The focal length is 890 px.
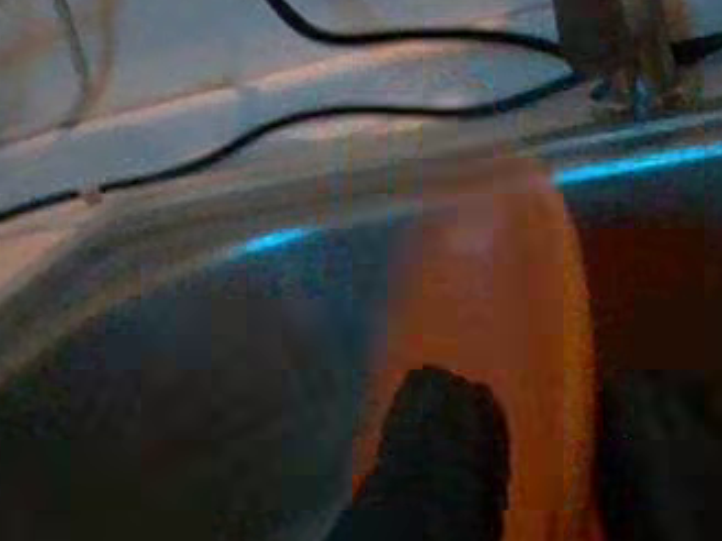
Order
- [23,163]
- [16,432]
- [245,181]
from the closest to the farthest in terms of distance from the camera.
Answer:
1. [16,432]
2. [245,181]
3. [23,163]

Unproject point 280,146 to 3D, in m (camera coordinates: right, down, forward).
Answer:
(-0.039, -0.063, 0.465)

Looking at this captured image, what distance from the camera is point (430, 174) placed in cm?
37.5

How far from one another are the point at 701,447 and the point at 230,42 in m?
0.423

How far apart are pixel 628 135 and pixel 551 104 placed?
0.062 metres

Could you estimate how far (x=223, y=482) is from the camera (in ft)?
1.325

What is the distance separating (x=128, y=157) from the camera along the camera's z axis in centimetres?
50.6

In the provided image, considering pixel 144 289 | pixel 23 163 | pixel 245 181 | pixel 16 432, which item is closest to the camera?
pixel 16 432

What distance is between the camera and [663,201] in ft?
1.057

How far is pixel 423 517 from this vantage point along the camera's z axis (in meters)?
0.069

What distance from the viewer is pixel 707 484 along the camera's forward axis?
69 mm

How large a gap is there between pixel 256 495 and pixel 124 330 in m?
0.096

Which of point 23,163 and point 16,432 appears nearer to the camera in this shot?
point 16,432

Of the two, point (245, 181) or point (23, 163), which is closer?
point (245, 181)

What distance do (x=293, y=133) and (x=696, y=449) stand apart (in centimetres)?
40.4

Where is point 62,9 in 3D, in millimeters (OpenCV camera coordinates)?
(-149, -132, 484)

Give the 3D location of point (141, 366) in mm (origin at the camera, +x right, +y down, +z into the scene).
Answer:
(-91, 41, 387)

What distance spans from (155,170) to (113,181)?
26 millimetres

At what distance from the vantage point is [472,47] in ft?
1.354

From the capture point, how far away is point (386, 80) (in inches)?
17.09

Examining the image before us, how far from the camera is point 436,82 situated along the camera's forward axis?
0.422 m
